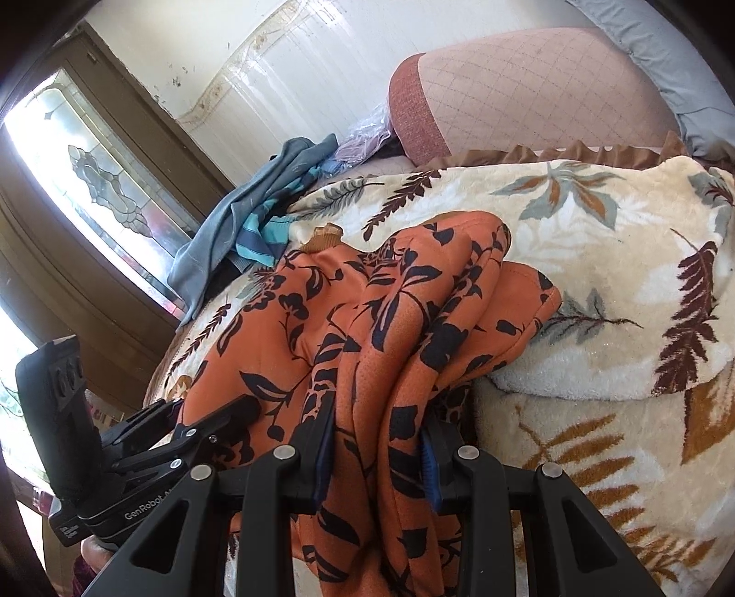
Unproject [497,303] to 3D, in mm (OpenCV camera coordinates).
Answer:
(59, -10, 124)

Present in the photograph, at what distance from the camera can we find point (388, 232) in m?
0.365

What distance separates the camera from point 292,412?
0.566 feet

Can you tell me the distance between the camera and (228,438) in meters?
0.143

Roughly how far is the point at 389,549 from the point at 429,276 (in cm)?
11.2

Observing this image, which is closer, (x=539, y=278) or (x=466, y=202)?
(x=539, y=278)

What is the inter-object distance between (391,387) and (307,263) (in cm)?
17.3

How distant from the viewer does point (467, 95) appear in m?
0.340

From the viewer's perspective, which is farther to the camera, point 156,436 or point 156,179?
point 156,179

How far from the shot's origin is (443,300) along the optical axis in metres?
0.116

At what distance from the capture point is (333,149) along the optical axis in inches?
24.95

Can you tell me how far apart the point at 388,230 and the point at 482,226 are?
0.247 meters

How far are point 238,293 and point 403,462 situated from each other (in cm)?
51.5

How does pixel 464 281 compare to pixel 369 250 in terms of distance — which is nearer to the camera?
pixel 464 281

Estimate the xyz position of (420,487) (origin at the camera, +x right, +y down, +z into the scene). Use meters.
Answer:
(0.017, 0.058, 0.087)

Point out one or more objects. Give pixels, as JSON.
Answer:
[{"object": "glazed door", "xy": [101, 152]}]

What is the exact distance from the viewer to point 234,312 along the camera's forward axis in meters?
0.476

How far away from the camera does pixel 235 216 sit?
48.5cm
